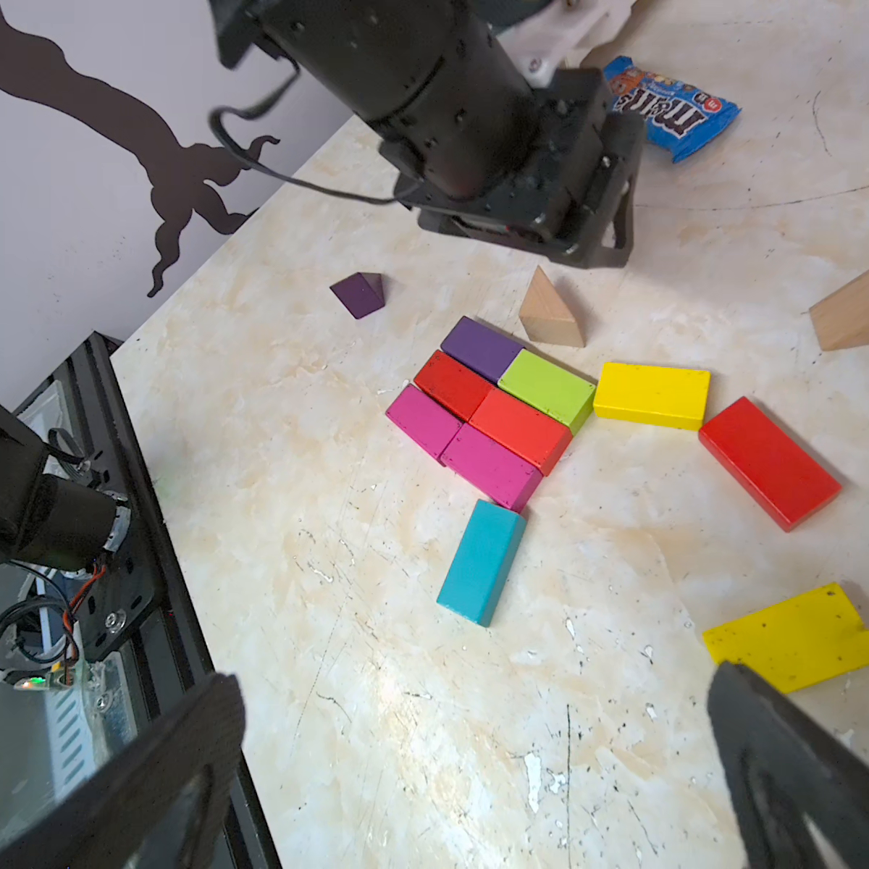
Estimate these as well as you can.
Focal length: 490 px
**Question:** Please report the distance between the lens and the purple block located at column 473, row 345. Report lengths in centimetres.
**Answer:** 35.1 cm or so.

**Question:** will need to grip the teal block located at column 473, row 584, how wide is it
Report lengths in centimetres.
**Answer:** That'd be about 3.1 cm.

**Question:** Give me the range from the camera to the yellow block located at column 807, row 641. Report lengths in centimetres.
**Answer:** The camera is 20.7 cm from the yellow block located at column 807, row 641.

